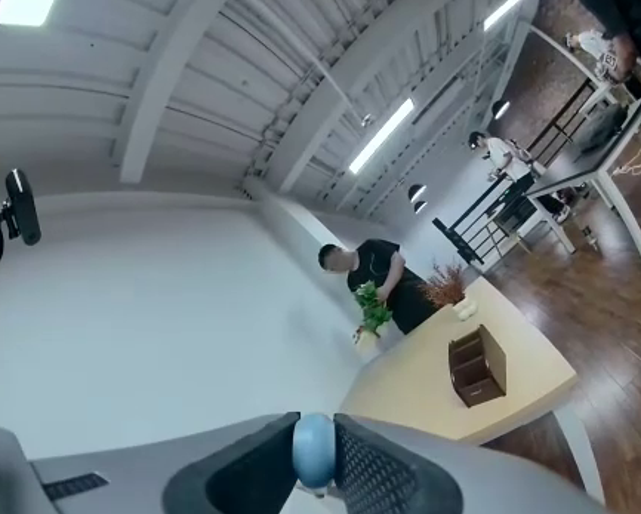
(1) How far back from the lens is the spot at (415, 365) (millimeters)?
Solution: About 835 mm
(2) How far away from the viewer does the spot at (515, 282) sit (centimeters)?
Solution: About 206.2 cm
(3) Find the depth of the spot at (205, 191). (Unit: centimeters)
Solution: About 177.7 cm
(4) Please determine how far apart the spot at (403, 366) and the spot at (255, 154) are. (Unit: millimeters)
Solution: About 2374 mm
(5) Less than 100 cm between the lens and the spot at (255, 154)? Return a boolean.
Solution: False
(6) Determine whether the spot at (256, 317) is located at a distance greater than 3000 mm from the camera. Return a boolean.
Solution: False
